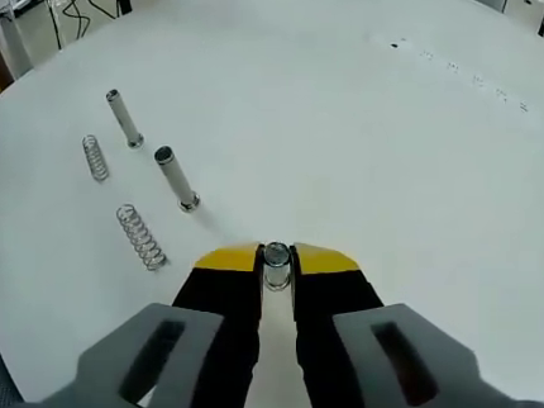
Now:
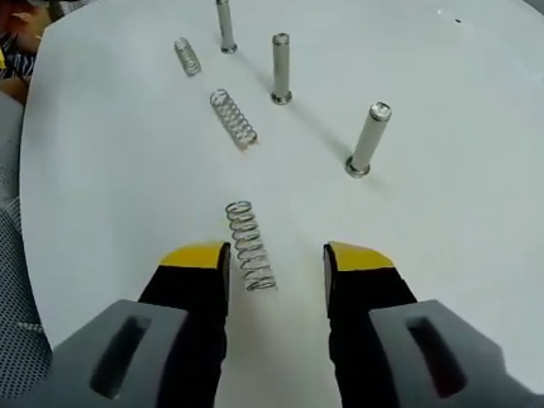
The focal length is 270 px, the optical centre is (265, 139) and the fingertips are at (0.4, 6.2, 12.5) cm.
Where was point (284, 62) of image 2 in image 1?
[176, 175]
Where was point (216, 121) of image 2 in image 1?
[126, 236]
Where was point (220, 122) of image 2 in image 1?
[130, 238]
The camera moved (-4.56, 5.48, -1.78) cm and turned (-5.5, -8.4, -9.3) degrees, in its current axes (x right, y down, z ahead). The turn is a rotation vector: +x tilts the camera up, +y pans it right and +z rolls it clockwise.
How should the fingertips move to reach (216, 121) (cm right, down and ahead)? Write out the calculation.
Same point in image 1: (126, 236)
Lens distortion: too large to triangulate
Depth ≈ 20.8 cm
Right of the camera = (x - centre x) · depth / focal length = (216 - 265) · 20.8 / 270 = -3.8 cm
Down from the camera = (y - centre y) · depth / focal length = (121 - 139) · 20.8 / 270 = -1.4 cm
From the fingertips = (right, down, depth) - fingertips = (-3.8, -1.4, 20.8) - (0.4, 6.2, 12.5) = (-4.2, -7.6, 8.3) cm
Is that point where the fingertips would close? no
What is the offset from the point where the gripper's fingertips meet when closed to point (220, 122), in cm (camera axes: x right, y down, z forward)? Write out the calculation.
Same point in image 1: (130, 238)
Lens distortion: too large to triangulate
Depth ≈ 20.7 cm
Right of the camera = (x - centre x) · depth / focal length = (220 - 265) · 20.7 / 270 = -3.5 cm
Down from the camera = (y - centre y) · depth / focal length = (122 - 139) · 20.7 / 270 = -1.3 cm
From the fingertips = (right, down, depth) - fingertips = (-3.5, -1.3, 20.7) - (0.4, 6.2, 12.5) = (-3.9, -7.5, 8.2) cm
Is that point where the fingertips would close? no
